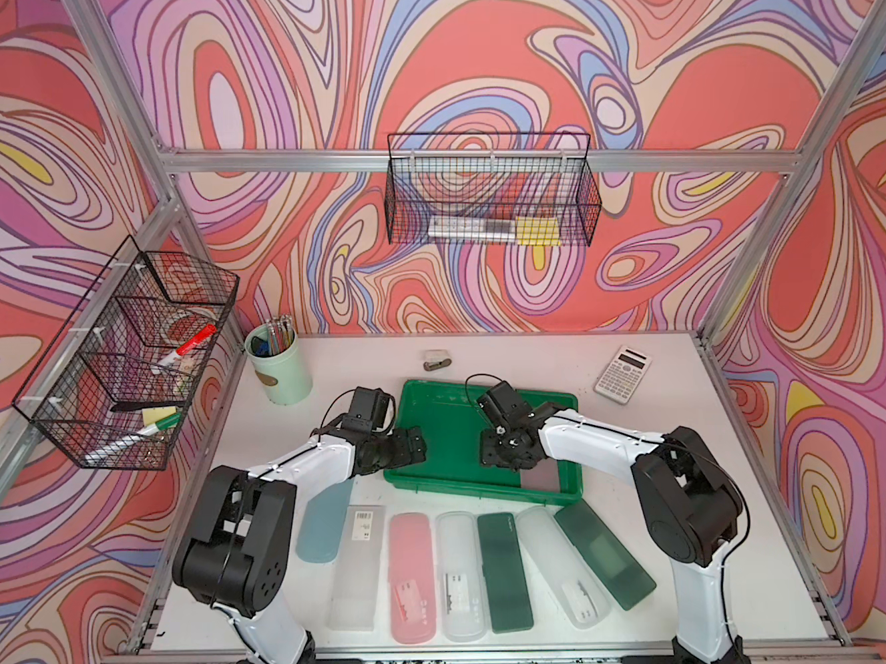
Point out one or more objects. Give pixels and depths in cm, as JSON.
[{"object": "clear frosted pencil case", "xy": [354, 601], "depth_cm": 83.5}, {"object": "green pen cup", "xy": [275, 354], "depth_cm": 100.4}, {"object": "white scientific calculator", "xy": [625, 370], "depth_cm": 114.1}, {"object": "white translucent pencil case", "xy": [462, 610], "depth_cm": 81.1}, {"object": "pink pencil case", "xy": [412, 535], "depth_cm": 90.6}, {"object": "clear box in basket", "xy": [499, 229], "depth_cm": 83.4}]
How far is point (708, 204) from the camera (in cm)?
101.2
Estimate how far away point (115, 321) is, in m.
0.767
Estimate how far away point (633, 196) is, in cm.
100.1
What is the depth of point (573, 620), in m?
0.805
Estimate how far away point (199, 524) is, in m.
0.489
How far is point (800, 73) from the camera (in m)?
0.821
